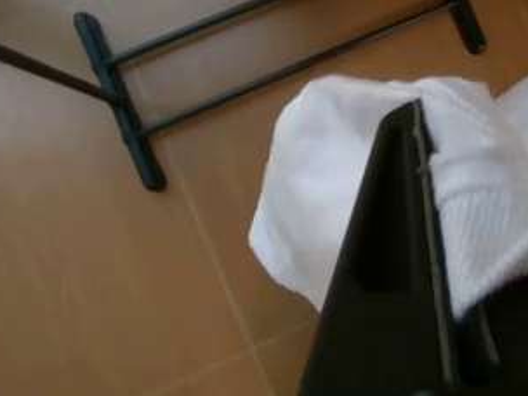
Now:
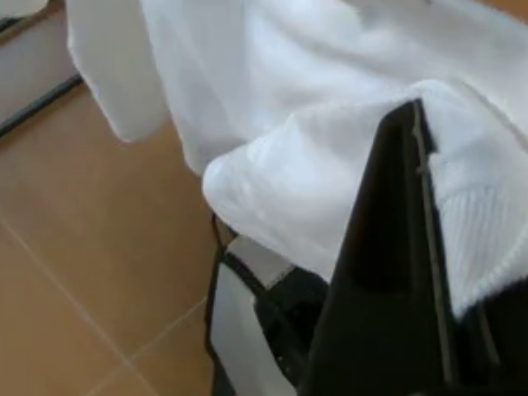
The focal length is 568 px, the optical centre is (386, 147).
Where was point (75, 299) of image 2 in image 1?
[223, 275]
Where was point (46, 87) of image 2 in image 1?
[250, 77]
